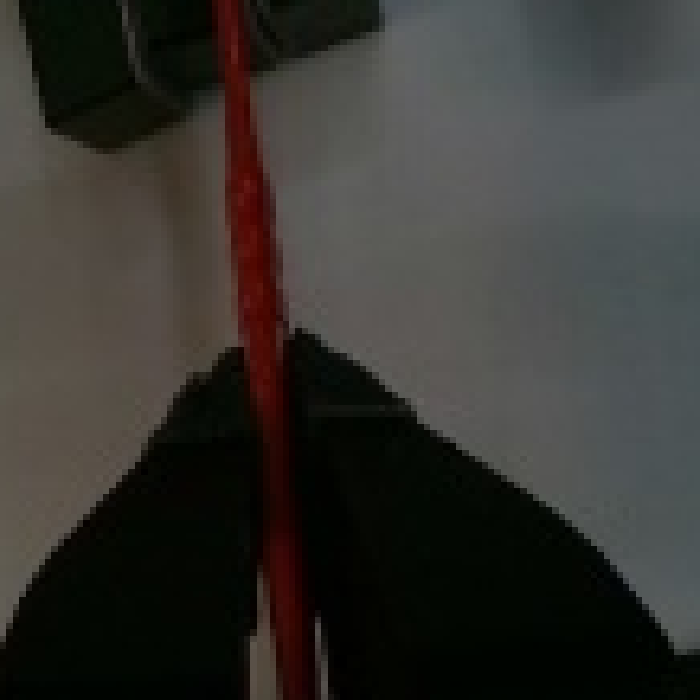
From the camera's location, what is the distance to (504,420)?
8.67 inches

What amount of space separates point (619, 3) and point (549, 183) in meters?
0.032

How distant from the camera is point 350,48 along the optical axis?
8.80 inches

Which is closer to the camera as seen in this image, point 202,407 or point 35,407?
point 202,407

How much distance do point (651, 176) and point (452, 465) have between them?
130mm

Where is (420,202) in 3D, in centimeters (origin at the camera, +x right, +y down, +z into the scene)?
(1.5, -2.4, 22.2)

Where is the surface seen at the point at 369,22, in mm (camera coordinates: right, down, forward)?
(4, -52, 211)

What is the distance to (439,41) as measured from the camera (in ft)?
0.726

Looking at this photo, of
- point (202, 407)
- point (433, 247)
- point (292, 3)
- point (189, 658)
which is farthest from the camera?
point (433, 247)

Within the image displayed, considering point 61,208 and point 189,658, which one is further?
point 61,208

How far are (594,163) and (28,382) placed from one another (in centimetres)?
13.3

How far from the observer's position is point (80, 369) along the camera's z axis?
23.1 centimetres

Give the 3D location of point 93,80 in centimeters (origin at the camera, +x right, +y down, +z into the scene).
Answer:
(-5.0, -3.9, 19.0)

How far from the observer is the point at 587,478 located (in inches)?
8.59

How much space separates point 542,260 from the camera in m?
0.219

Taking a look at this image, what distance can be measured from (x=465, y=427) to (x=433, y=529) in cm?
13.1

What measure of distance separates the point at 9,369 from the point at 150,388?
0.036 metres

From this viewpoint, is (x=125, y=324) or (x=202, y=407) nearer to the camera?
(x=202, y=407)

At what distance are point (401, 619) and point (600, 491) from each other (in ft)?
0.475

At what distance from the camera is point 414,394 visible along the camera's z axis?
0.730 ft

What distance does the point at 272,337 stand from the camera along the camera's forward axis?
0.124m

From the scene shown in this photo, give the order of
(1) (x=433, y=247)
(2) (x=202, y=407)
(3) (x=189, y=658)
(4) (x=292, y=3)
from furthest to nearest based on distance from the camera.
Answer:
(1) (x=433, y=247) > (4) (x=292, y=3) > (2) (x=202, y=407) > (3) (x=189, y=658)

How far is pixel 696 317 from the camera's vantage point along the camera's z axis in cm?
21.6
